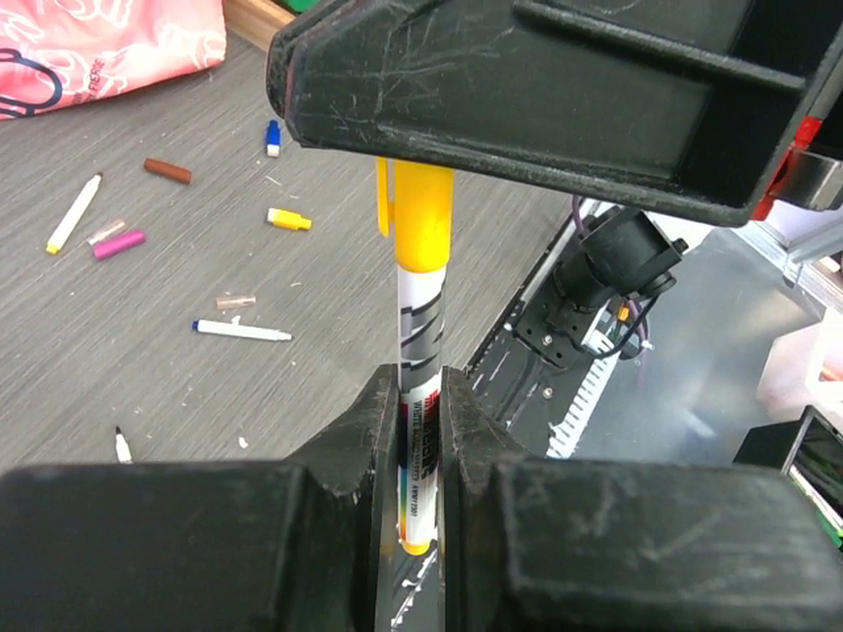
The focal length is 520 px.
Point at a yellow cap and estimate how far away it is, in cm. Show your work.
Pixel: (282, 217)
Edges: (267, 215), (311, 225)
Size in the image = √((311 − 267)² + (225 − 215)²) = 45 px
Physical size ≈ 4.2 cm
Depth = focal length × physical size / size in the image = 520 × 4.2 / 45 = 48.5 cm
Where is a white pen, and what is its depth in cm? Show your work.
Pixel: (59, 236)
Edges: (49, 253), (101, 175)
Size in the image = √((101 − 49)² + (253 − 175)²) = 94 px
Physical size ≈ 8.4 cm
Depth = focal length × physical size / size in the image = 520 × 8.4 / 94 = 46.5 cm
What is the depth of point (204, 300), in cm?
45.5
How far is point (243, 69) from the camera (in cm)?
55.2
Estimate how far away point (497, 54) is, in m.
0.074
